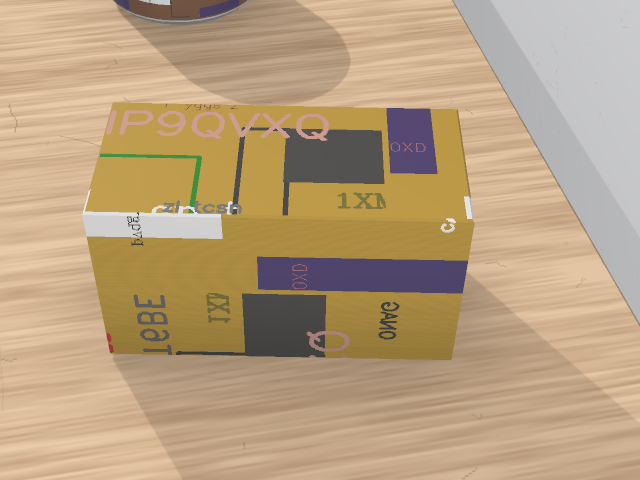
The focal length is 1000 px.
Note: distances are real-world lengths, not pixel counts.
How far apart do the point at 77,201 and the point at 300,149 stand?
5.17 inches

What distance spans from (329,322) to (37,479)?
0.370 feet

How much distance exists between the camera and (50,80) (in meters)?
0.50

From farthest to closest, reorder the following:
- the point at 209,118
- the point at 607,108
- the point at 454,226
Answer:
1. the point at 607,108
2. the point at 209,118
3. the point at 454,226

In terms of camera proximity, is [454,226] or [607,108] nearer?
[454,226]

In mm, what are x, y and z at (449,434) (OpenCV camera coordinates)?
(45, 68, 349)

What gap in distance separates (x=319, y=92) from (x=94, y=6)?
0.15 m

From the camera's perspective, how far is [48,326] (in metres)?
0.38

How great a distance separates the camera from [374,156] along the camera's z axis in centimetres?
34.6

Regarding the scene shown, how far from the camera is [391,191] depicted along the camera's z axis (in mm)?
333

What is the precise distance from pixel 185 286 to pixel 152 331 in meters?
0.03

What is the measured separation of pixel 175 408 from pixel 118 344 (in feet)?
0.11

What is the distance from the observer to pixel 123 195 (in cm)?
32.9

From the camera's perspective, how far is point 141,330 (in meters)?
0.36

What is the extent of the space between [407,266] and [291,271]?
0.04m

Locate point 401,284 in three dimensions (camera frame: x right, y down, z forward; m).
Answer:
(0.028, 0.015, 0.344)

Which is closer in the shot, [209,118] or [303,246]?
[303,246]

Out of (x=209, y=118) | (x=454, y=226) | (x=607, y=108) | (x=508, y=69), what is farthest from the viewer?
(x=508, y=69)

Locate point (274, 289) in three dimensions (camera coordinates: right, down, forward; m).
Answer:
(-0.016, 0.017, 0.347)

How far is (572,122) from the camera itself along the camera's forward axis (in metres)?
0.54

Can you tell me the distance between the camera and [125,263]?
1.111 feet

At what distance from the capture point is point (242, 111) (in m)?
0.36

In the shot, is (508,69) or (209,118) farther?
(508,69)
